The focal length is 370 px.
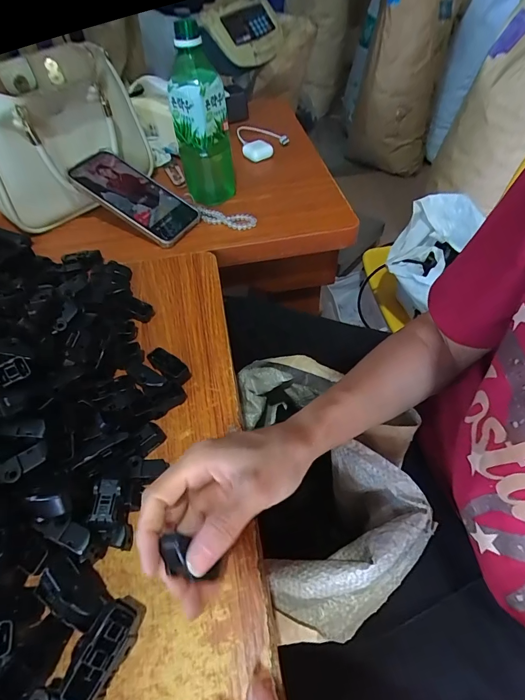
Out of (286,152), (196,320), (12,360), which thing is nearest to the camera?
(12,360)

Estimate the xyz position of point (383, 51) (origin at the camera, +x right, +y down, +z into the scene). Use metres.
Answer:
(0.435, -1.075, 1.330)

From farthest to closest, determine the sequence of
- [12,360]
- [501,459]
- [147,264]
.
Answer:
[147,264]
[12,360]
[501,459]

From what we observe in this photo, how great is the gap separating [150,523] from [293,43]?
1.41 meters

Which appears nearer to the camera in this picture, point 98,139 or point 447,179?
point 98,139

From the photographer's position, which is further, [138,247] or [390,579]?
[138,247]

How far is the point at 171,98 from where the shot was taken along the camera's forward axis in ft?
1.48

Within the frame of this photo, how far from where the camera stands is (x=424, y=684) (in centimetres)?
31.3

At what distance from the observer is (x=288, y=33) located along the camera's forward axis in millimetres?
1114

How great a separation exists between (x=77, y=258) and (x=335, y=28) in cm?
193.2

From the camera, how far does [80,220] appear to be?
53.4cm

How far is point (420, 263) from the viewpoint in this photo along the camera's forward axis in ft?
2.42

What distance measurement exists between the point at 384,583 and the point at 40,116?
0.61 m

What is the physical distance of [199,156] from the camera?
0.49 m

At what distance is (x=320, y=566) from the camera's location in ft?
1.00

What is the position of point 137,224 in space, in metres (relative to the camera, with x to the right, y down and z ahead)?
(-0.164, -0.164, 0.483)

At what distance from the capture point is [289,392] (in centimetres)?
52.5

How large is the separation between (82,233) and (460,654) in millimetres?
630

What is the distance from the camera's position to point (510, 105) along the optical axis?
91.1 centimetres

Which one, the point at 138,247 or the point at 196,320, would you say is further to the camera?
the point at 138,247

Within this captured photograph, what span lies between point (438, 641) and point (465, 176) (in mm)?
1117

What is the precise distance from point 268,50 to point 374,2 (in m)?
0.74

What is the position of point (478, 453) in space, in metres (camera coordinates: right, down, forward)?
(0.150, 0.072, 0.256)
